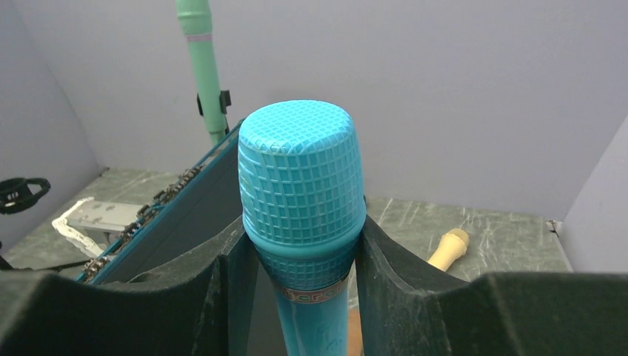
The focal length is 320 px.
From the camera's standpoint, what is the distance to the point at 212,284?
8.0 centimetres

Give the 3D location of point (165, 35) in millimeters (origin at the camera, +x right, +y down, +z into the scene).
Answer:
(-314, -287, 649)

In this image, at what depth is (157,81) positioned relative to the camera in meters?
0.720

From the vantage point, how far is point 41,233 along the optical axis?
2.322ft

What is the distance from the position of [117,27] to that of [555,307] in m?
0.836

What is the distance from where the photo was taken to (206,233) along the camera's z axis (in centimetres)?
35.4

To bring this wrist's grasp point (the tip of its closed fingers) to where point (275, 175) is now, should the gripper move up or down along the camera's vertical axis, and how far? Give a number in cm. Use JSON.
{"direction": "up", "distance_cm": 1.9}

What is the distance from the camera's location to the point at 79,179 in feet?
2.832

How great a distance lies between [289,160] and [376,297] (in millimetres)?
44

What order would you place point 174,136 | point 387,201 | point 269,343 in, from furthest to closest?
1. point 174,136
2. point 387,201
3. point 269,343

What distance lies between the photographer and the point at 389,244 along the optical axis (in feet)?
0.328

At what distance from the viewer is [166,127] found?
2.595 ft

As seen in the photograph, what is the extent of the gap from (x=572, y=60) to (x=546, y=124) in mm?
116

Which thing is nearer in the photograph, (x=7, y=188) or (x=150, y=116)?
(x=7, y=188)

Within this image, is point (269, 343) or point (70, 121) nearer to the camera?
point (269, 343)

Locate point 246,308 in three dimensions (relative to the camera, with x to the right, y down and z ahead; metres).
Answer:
(-0.026, 0.047, 0.114)

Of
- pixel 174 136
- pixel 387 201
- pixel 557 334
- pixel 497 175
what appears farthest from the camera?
pixel 174 136

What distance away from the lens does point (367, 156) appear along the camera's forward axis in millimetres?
709

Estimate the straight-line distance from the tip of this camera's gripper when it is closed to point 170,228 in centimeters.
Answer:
22.3

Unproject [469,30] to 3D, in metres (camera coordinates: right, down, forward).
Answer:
(0.243, -0.237, 0.518)

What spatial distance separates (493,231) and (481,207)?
6.7 centimetres

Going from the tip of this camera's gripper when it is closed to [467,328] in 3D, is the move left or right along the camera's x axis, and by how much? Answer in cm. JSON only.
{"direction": "right", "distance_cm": 2.5}

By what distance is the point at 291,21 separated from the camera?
0.577 meters

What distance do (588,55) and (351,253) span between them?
60.3cm

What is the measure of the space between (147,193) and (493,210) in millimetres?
827

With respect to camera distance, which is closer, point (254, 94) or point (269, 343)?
point (269, 343)

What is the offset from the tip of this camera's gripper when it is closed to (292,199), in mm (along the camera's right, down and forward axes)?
(-2, -12, -56)
